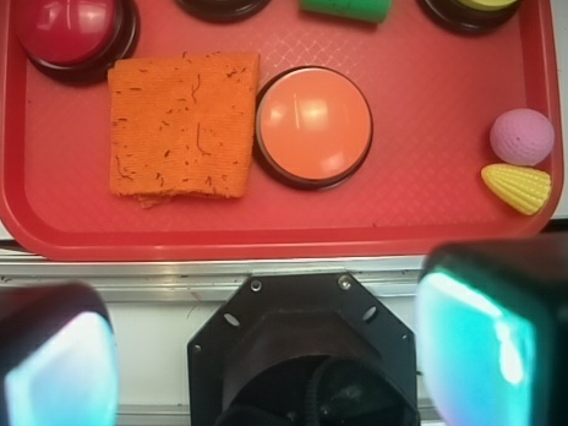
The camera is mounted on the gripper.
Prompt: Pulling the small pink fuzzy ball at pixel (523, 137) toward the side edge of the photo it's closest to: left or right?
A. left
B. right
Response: B

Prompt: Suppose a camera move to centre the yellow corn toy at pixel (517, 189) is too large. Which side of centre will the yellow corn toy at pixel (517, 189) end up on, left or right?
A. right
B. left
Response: B

